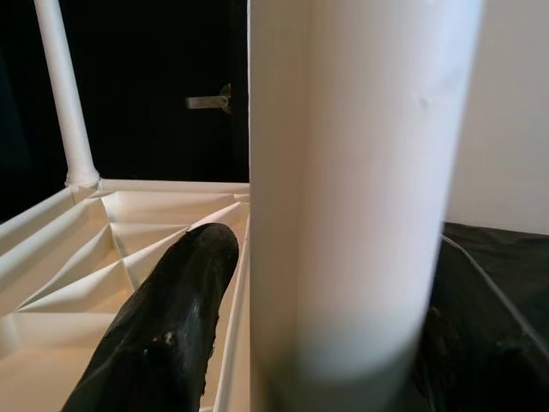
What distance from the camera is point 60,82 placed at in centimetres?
47.3

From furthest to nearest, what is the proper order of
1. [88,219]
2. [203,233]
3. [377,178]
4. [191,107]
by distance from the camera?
1. [191,107]
2. [88,219]
3. [203,233]
4. [377,178]

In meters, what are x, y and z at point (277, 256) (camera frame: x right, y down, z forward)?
(0.001, 0.010, 0.064)

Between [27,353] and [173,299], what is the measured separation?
31.4cm

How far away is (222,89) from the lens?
71.4 cm

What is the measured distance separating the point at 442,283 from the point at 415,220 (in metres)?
0.015

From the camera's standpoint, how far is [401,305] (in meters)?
0.060

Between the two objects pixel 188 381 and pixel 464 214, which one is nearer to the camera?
pixel 188 381

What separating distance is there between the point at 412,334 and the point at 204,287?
0.131 feet

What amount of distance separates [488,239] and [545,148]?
5.90 inches

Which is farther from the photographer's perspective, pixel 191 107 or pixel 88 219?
pixel 191 107

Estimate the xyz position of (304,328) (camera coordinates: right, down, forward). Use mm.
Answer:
(5, 23, 62)

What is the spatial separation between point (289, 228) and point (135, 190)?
1.646ft

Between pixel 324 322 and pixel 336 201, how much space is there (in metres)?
0.022

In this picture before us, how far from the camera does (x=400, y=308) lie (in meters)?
0.060

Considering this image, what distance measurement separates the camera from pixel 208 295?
6.9 cm

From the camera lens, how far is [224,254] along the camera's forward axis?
0.082m

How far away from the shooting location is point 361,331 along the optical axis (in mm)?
60

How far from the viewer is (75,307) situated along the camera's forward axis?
29.3 centimetres

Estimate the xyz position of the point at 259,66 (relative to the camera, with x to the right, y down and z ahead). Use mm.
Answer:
(-2, -24, 61)

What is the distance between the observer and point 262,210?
65 mm

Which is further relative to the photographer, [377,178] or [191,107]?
[191,107]

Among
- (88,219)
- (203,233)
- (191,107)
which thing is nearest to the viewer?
(203,233)
